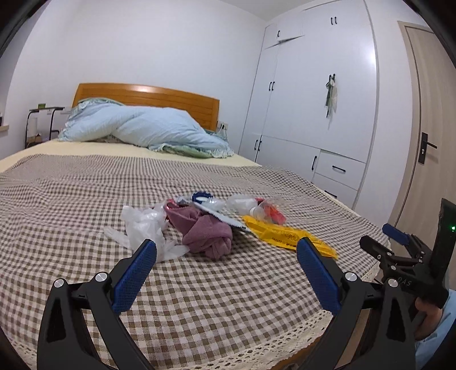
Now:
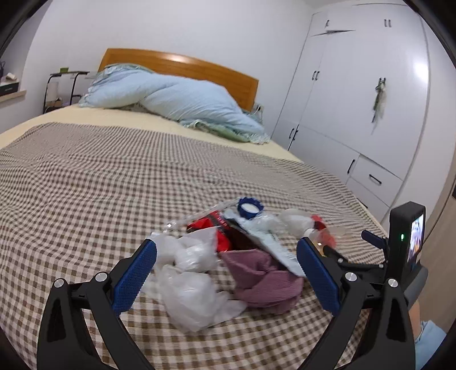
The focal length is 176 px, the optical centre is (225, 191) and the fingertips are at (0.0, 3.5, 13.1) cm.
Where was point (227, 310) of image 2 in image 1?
[174, 251]
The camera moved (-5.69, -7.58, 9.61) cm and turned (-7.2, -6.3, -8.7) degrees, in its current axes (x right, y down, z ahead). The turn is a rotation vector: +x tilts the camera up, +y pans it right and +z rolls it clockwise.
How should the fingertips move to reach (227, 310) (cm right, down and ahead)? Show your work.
In image 1: (174, 251)
Lens distortion: too large to triangulate
Estimated depth ≈ 15.5 cm
Right of the camera ≈ 0.2 cm
Down from the camera ≈ 12.6 cm
From the fingertips = (right, down, depth) - fingertips = (0.2, 12.6, 15.5) - (0.0, 3.5, 13.1) = (0.2, 9.1, 2.4) cm
Between the fingers? no
